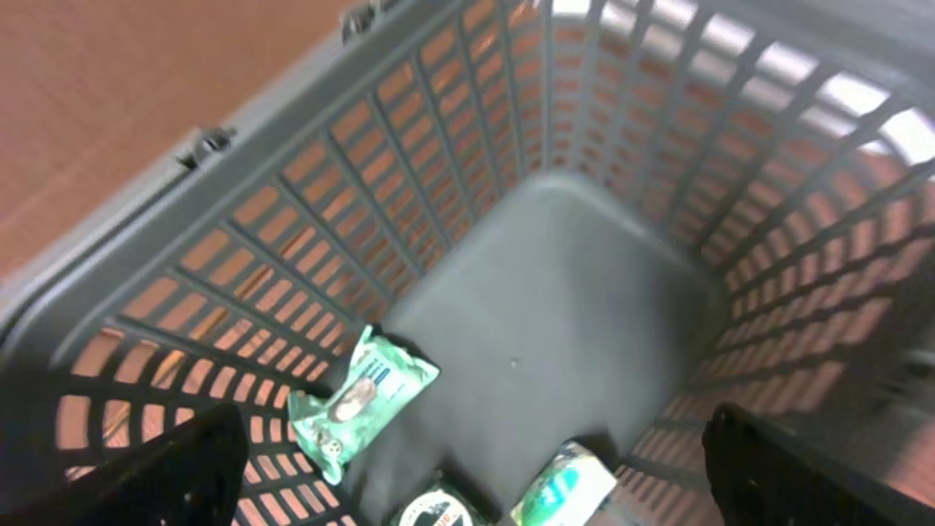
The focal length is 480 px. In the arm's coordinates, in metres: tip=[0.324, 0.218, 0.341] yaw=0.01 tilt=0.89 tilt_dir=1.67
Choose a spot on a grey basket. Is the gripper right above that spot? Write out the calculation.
Grey basket: at (693, 269)
Where the gripper would land: (514, 468)
Offset right in the picture ≈ 0.163 m
Offset up in the picture ≈ 0.161 m
Picture right, in the arm's axes = (cos(yaw), sin(yaw)) = (cos(0.01), sin(0.01)) = (1.000, 0.010)
Picture up, in the arm's axes = (-sin(yaw), cos(yaw)) = (-0.010, 1.000)
Move = offset right · picture right + offset up · picture up = 0.163 · (1.000, 0.010) + 0.161 · (-0.010, 1.000) = (0.161, 0.163) m
Goal = tip + move = (0.324, 0.218) + (0.161, 0.163) = (0.485, 0.381) m
Length of the move = √(0.161² + 0.163²) = 0.229 m
Lined up (within 0.02 m)? 0.229 ≥ 0.02, so no
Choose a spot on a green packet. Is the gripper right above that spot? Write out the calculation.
Green packet: at (339, 422)
Where the gripper would land: (514, 468)
Offset right in the picture ≈ -0.139 m
Offset up in the picture ≈ 0.033 m
Picture right, in the arm's axes = (cos(yaw), sin(yaw)) = (cos(0.01), sin(0.01)) = (1.000, 0.010)
Picture up, in the arm's axes = (-sin(yaw), cos(yaw)) = (-0.010, 1.000)
Move = offset right · picture right + offset up · picture up = -0.139 · (1.000, 0.010) + 0.033 · (-0.010, 1.000) = (-0.139, 0.032) m
Goal = tip + move = (0.324, 0.218) + (-0.139, 0.032) = (0.185, 0.250) m
Length of the move = √((-0.139)² + 0.032²) = 0.143 m
Lined up (within 0.02 m)? 0.143 ≥ 0.02, so no
